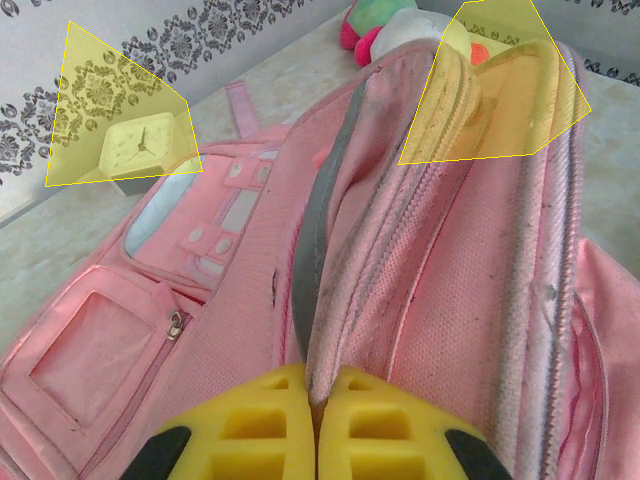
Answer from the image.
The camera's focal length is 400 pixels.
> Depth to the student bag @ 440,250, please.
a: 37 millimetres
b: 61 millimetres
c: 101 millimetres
c: 101 millimetres
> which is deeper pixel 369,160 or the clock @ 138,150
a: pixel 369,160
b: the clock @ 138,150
b: the clock @ 138,150
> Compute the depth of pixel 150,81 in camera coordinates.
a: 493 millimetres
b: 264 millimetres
a: 493 millimetres
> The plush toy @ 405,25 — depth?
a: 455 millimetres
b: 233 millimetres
a: 455 millimetres
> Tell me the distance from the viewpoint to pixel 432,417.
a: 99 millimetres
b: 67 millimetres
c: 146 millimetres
b: 67 millimetres
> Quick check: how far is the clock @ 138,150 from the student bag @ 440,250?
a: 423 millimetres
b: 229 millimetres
a: 423 millimetres
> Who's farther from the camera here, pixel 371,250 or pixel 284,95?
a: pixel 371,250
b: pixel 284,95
b: pixel 284,95
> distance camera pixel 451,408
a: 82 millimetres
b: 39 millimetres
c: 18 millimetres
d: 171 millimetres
a: 82 millimetres
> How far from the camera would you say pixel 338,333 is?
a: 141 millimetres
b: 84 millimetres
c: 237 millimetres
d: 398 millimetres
b: 84 millimetres
